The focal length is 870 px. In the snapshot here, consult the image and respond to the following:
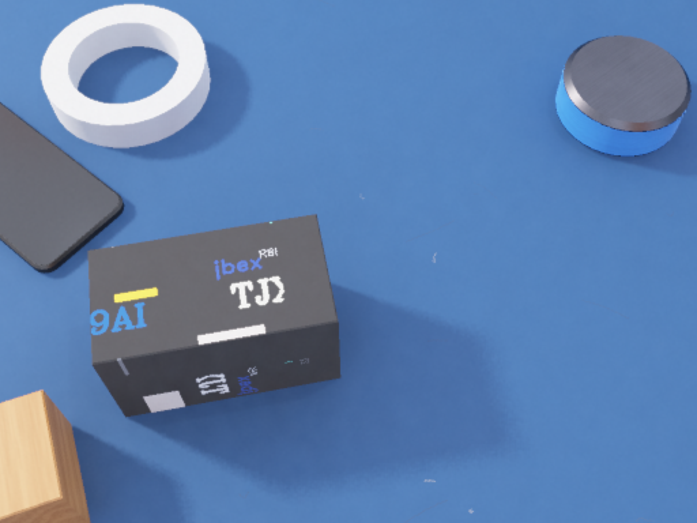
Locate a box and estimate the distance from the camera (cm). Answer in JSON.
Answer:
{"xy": [213, 315], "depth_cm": 44.0}

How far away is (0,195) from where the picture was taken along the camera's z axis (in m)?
0.559

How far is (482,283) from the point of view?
0.533m

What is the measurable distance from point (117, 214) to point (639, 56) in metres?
0.362

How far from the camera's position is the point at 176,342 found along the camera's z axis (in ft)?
1.420

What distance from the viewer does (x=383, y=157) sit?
582 mm

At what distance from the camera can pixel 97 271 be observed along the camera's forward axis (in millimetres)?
454

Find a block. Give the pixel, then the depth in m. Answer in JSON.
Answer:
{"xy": [12, 476], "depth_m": 0.421}

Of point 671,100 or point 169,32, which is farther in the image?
point 169,32

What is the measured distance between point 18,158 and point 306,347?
0.254 metres

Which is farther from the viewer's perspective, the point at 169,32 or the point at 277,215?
the point at 169,32

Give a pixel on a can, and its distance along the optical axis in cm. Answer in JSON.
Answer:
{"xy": [622, 96], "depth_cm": 56.3}

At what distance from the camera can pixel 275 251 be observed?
45.9cm

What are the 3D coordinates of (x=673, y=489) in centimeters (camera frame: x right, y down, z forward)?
(17.6, 12.3, 46.8)

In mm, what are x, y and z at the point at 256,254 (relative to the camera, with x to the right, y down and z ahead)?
(-49, -4, 458)

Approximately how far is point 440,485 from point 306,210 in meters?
0.195

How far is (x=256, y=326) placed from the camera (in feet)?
1.434

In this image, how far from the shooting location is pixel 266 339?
1.444ft

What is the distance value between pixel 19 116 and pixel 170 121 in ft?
0.361
